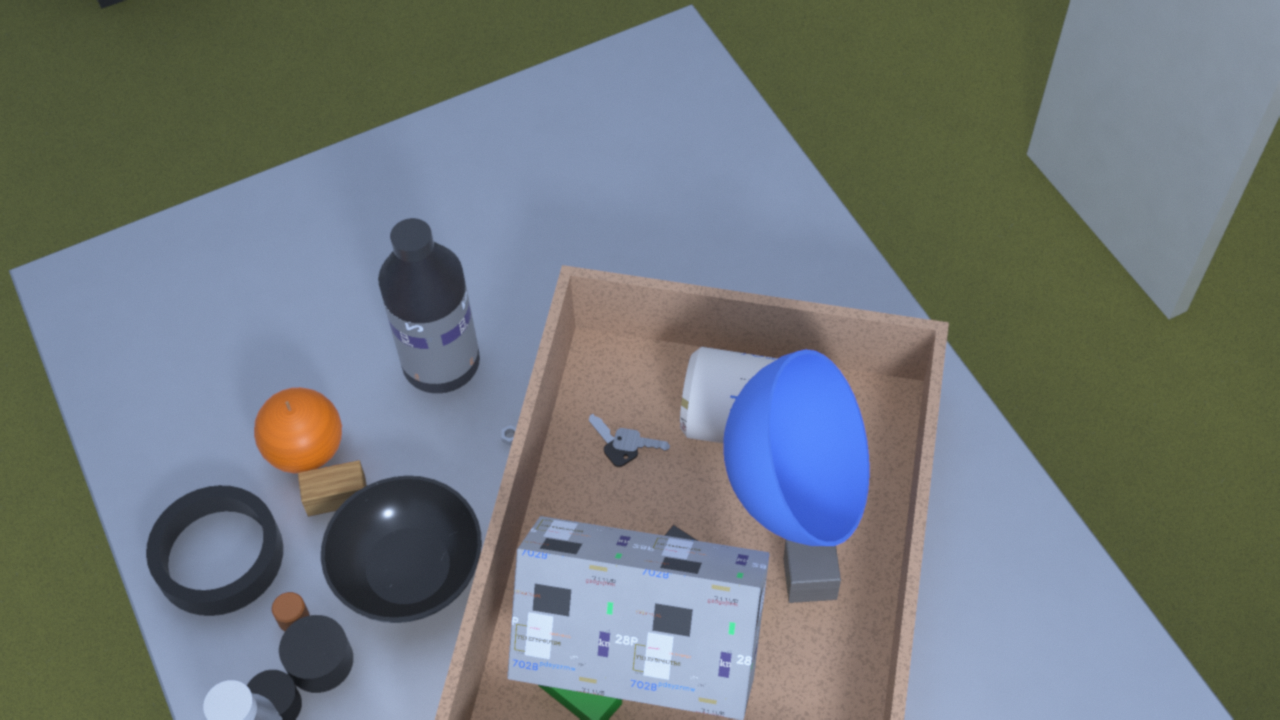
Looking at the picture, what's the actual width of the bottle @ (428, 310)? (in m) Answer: 0.061 m.
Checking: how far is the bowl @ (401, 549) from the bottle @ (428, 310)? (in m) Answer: 0.180 m.
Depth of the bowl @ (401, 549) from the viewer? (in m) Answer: 1.165 m.
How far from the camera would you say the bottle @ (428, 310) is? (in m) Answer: 1.149 m.
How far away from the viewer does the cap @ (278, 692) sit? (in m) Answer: 1.085 m.
